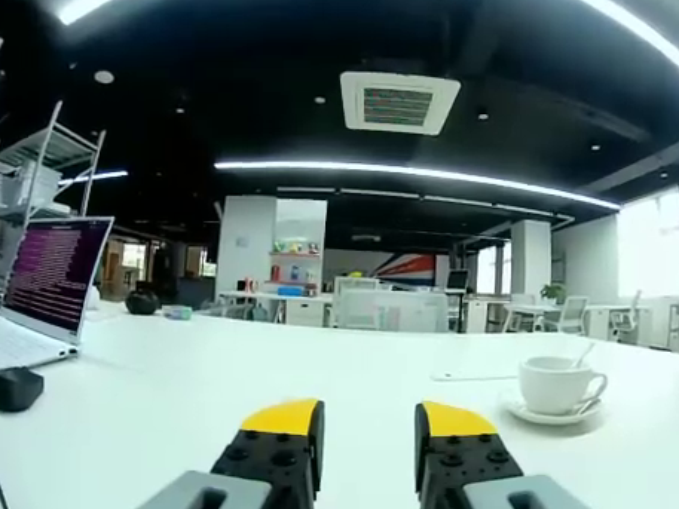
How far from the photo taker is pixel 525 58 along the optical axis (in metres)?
1.742

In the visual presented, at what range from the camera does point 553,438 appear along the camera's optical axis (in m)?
0.240

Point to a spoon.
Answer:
[584, 355]

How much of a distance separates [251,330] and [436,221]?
4.787 meters

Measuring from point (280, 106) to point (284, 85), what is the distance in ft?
1.107

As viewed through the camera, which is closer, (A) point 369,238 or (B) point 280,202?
(B) point 280,202

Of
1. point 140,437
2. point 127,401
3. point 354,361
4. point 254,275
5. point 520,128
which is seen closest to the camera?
point 140,437

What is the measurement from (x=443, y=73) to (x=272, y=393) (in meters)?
2.587

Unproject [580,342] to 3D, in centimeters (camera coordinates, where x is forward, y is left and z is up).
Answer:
(79.0, -79.8, -29.1)

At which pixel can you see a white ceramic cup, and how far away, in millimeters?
(560, 383), 272 millimeters

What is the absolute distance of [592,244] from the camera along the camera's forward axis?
15.194 feet

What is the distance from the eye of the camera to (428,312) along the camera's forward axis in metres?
1.230

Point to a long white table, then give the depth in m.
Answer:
(308, 382), 0.482 m

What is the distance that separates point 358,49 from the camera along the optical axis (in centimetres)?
200.9

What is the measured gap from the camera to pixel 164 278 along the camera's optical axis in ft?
16.386

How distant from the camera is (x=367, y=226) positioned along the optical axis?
523.2cm

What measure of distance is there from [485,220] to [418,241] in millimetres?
1383

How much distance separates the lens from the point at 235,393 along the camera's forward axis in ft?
1.275

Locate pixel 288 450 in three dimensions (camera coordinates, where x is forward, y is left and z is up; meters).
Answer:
(0.076, 0.015, -0.055)

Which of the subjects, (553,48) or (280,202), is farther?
(280,202)
